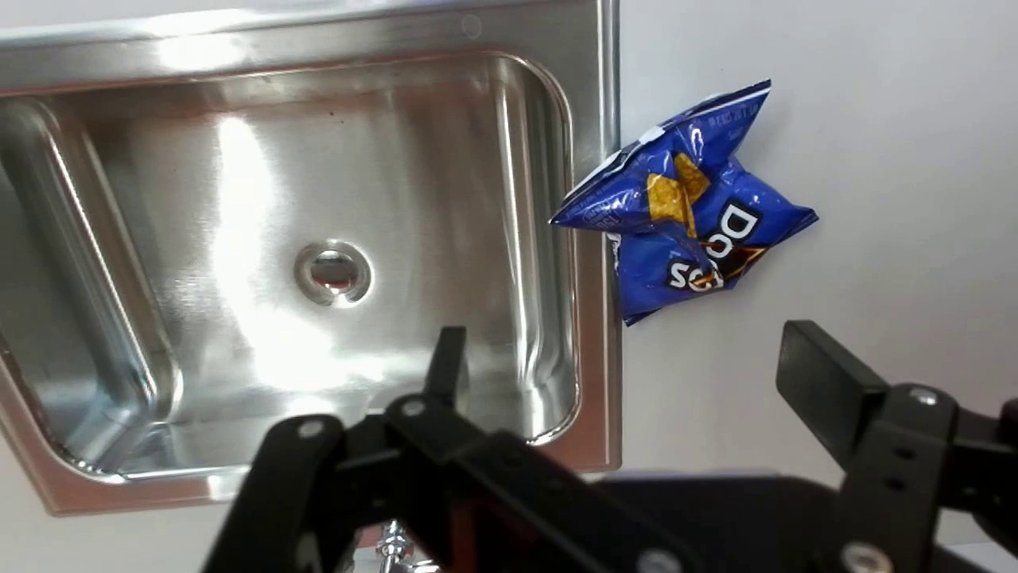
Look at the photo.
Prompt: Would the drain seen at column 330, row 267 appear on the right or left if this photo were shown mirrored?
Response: right

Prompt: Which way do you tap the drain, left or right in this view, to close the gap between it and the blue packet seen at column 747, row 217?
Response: right

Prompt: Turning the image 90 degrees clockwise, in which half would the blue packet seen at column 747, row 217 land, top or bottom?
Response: bottom

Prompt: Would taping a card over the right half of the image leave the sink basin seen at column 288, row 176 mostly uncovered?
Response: yes

